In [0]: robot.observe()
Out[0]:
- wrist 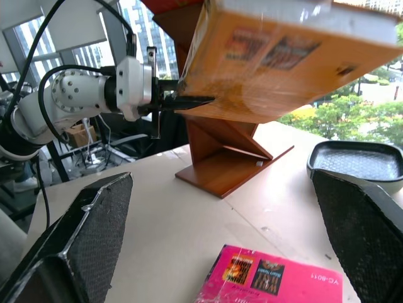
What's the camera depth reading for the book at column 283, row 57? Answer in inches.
Depth: 8.4 inches.
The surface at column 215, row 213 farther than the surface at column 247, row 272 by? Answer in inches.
About 6.3 inches.
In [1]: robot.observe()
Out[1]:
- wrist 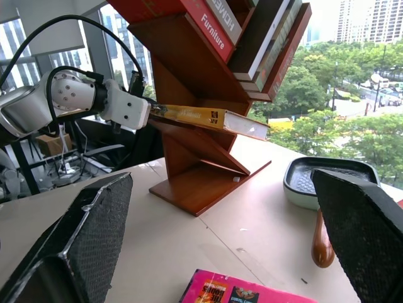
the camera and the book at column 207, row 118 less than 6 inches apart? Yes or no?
no
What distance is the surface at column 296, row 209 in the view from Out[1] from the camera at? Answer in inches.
The surface at column 296, row 209 in the view from Out[1] sits about 18.0 inches away.
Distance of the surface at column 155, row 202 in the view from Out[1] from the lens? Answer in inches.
The depth is 20.6 inches.
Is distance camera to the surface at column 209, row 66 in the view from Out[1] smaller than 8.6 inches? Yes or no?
no
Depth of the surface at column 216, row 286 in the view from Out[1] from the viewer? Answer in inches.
I'd estimate 11.3 inches.
